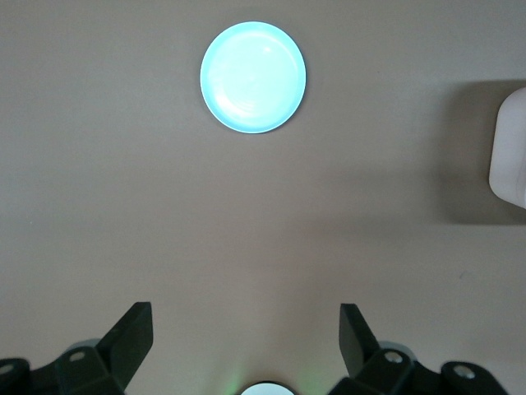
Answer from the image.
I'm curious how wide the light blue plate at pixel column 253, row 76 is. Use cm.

18.6 cm.

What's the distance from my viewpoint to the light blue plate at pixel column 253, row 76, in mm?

562 mm.

